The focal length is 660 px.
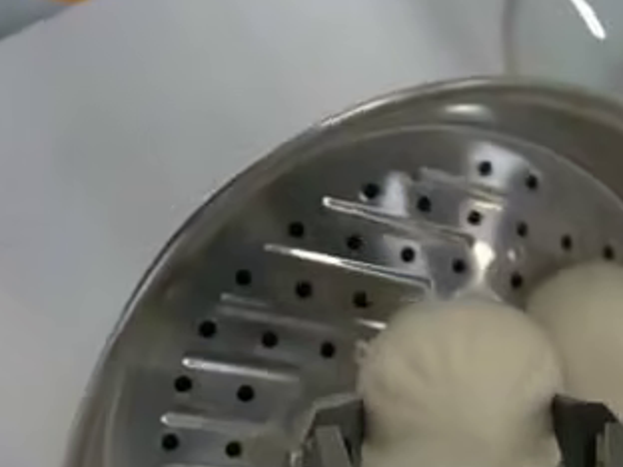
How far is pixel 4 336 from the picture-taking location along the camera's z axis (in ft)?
1.300

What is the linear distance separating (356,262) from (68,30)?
23.1 cm

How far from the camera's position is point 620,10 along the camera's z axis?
46.0 cm

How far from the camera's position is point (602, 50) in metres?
0.457

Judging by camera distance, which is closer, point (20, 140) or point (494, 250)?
point (494, 250)

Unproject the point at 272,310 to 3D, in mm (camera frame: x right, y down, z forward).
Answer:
(-15, 32, 276)

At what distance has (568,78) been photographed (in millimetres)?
452

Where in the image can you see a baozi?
(458, 382)

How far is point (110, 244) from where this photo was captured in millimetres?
405

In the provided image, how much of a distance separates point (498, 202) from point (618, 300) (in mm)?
70

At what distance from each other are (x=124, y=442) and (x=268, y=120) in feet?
0.740

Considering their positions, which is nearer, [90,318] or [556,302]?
[556,302]

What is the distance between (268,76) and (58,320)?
187 millimetres

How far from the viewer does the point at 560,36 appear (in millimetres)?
452

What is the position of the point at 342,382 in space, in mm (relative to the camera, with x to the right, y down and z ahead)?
(14, 65, 287)

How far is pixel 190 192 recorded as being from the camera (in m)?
0.413

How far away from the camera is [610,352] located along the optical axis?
27.0 centimetres
